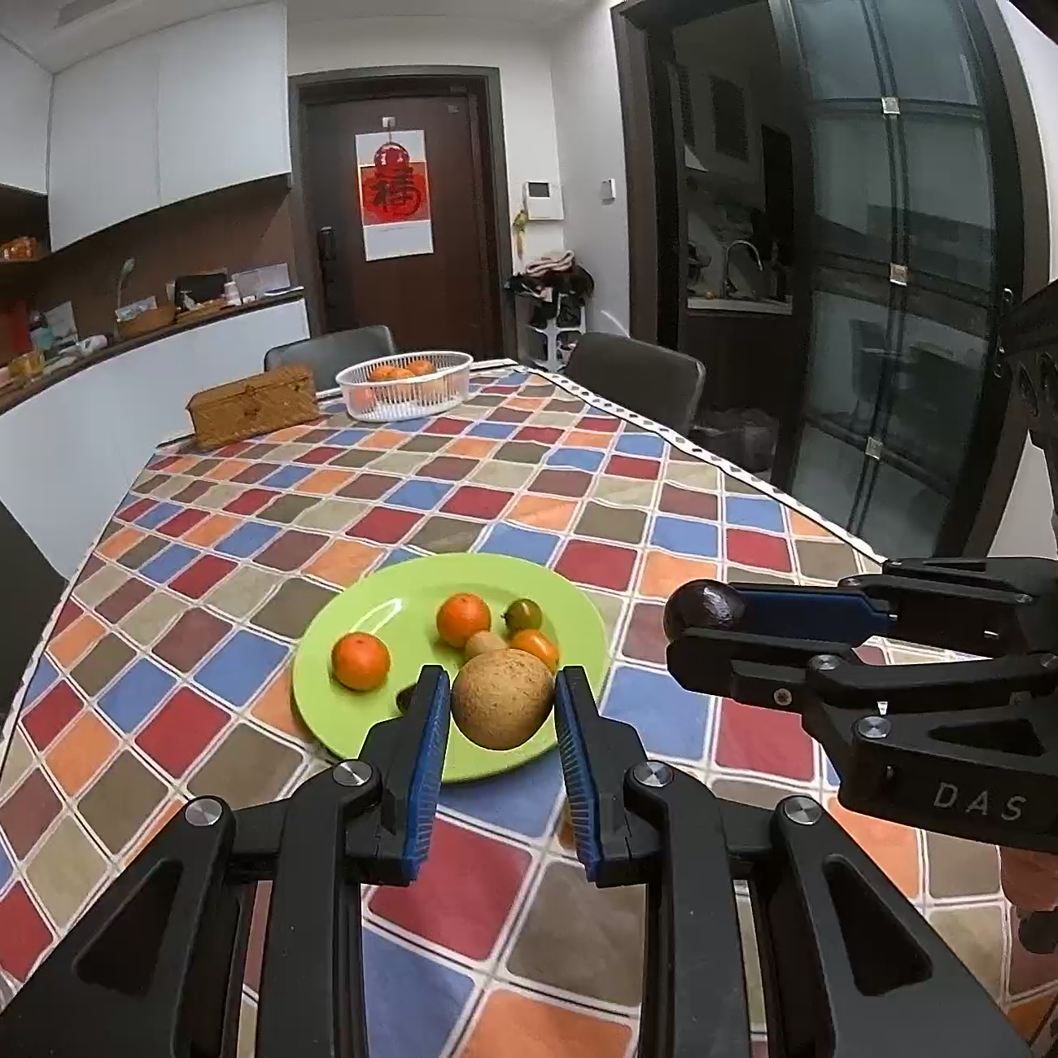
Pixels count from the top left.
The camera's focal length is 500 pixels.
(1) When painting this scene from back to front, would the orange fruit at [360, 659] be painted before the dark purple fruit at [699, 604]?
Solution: yes
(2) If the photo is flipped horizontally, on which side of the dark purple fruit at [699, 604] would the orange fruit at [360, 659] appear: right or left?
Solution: right
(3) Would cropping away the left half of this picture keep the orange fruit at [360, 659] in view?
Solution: no
